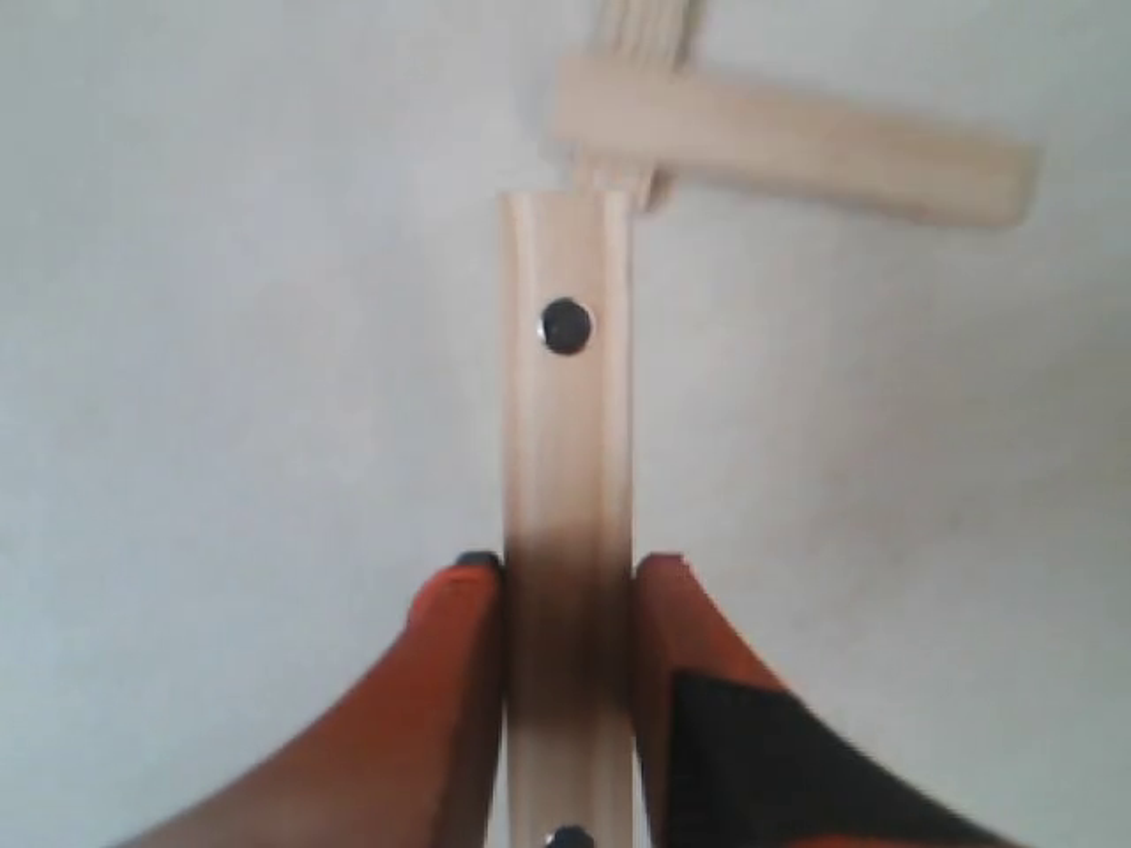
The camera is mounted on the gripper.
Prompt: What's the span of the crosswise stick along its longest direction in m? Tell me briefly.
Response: I'd put the crosswise stick at 0.101 m.

